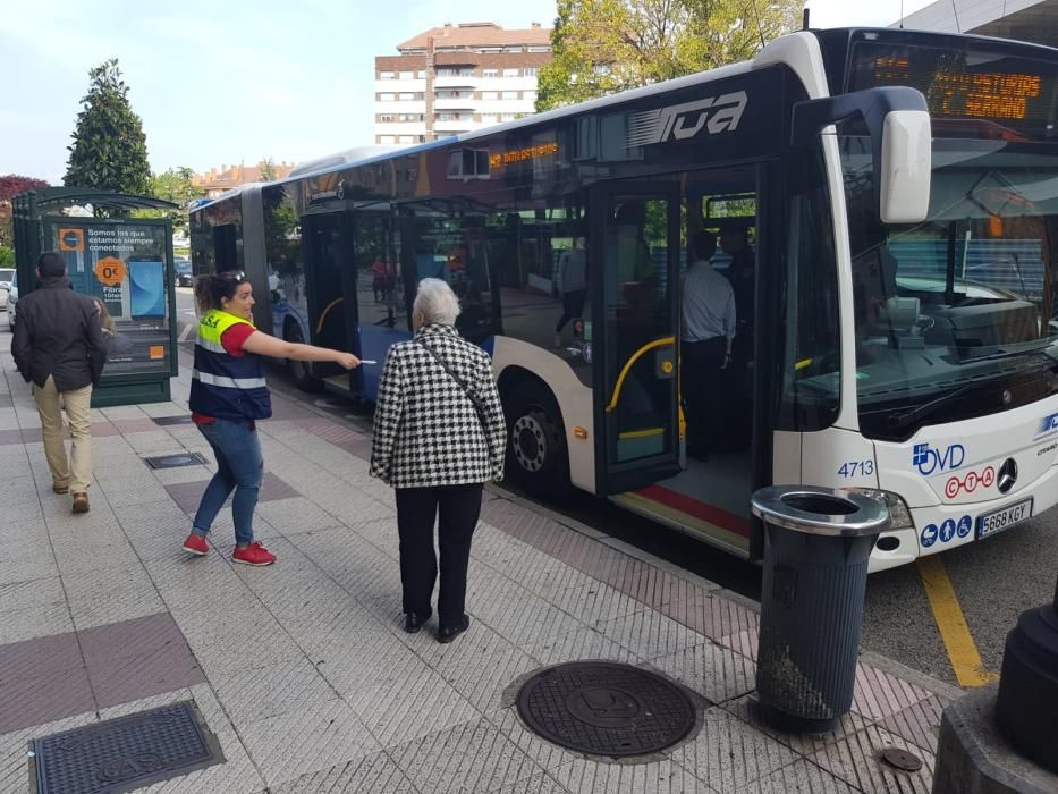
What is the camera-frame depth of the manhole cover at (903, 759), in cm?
335.5
